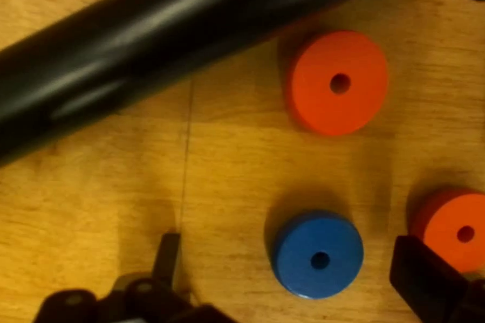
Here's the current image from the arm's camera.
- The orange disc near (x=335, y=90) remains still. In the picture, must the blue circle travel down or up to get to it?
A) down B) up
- B
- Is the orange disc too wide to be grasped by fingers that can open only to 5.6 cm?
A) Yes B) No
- B
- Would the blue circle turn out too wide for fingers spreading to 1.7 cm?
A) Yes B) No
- A
